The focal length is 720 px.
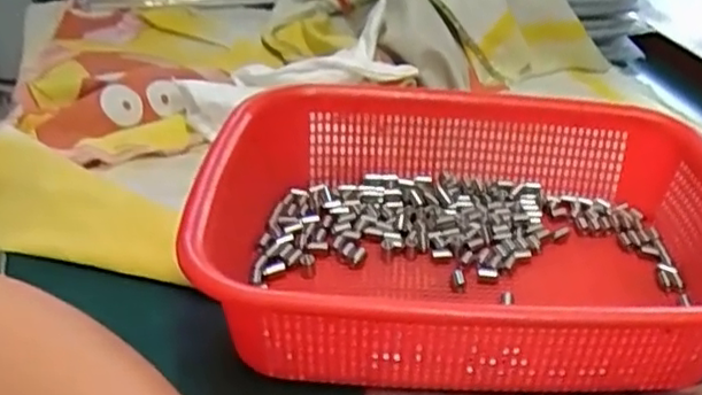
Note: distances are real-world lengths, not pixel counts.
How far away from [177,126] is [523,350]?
32.7cm

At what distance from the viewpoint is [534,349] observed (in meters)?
0.311

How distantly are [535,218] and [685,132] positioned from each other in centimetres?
10.5

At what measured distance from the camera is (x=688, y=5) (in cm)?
121.8

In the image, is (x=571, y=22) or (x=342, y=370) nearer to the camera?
(x=342, y=370)

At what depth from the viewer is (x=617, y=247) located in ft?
1.411

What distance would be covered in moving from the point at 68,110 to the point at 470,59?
1.048ft

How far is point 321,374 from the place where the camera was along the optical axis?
0.342 metres

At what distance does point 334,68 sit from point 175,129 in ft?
0.403

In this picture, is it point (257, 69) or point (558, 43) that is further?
point (558, 43)

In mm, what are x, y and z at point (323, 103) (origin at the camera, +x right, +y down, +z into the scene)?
(-16, -59, 459)

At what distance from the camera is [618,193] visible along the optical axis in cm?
47.1

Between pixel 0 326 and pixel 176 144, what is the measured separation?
254mm

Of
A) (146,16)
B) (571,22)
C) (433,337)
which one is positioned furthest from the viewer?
(146,16)

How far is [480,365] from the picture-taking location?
1.057 feet

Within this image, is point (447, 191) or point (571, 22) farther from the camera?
point (571, 22)

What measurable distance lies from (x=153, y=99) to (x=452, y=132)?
0.814ft

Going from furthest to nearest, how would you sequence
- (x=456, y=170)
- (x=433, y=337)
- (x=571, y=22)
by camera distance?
(x=571, y=22) → (x=456, y=170) → (x=433, y=337)

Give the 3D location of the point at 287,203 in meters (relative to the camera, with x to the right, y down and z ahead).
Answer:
(-0.038, 0.004, 0.459)

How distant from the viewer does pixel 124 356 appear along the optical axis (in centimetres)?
29.3

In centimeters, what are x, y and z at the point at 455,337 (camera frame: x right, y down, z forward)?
(4.5, 6.1, 30.5)

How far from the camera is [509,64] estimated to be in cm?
62.7

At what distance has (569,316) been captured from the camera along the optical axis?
287 mm
